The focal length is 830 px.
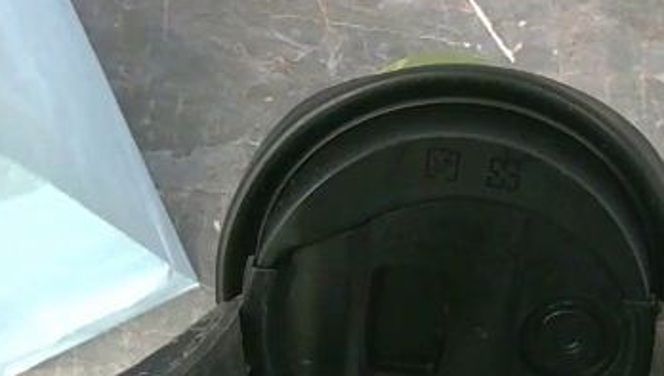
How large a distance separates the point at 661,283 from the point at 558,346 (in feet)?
0.07

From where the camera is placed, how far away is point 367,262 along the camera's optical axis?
14.1cm

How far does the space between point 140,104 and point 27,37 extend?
172 millimetres

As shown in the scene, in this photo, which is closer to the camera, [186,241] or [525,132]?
[525,132]

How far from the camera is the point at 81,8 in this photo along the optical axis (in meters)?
0.49

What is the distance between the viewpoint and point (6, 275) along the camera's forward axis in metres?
0.29

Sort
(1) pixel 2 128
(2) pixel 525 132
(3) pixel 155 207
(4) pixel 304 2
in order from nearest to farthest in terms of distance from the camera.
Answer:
(2) pixel 525 132 < (1) pixel 2 128 < (3) pixel 155 207 < (4) pixel 304 2

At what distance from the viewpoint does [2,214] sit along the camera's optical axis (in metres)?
0.25

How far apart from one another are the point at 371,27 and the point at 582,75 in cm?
12.3

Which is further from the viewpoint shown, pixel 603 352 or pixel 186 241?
pixel 186 241

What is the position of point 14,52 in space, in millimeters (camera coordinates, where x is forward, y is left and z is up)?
(268, 94, 40)

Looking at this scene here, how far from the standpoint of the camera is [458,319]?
14.2 centimetres

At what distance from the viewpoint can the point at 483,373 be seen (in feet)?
0.47

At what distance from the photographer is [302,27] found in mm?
477

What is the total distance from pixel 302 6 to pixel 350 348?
1.177 ft

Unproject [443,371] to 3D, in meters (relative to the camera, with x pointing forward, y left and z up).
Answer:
(0.145, -0.020, -0.033)

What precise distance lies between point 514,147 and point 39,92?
190mm

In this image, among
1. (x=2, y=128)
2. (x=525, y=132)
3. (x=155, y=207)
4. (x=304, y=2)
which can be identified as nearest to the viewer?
(x=525, y=132)

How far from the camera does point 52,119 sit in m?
0.28

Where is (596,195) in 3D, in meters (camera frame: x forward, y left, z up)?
(0.132, -0.044, -0.001)

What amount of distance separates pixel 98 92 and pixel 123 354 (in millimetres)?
134

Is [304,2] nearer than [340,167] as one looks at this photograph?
No

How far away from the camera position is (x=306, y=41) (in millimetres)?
475
